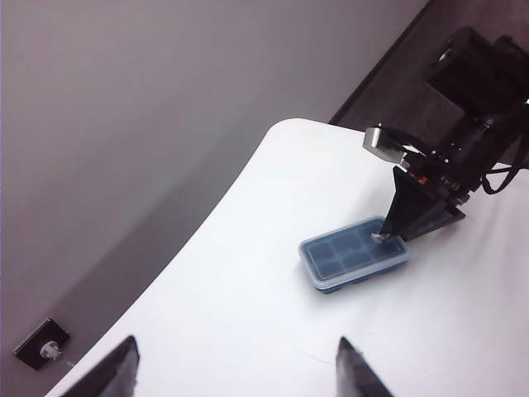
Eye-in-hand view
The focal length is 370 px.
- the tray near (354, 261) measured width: 6 cm
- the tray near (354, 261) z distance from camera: 43 cm
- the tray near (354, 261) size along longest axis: 10 cm
